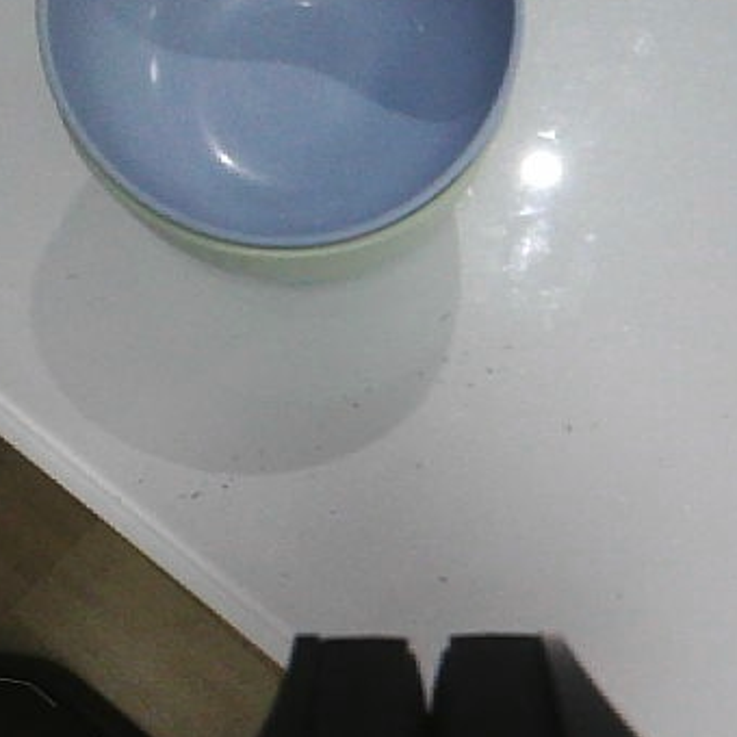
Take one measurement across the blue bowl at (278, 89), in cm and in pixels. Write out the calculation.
Physical size ≈ 12.7 cm
Edge pixels: (53, 91), (506, 91)
Size in the image = 506 - 53 = 453 px
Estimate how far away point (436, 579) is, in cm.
32.8
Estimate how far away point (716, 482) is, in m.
0.341
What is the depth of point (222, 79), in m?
0.355
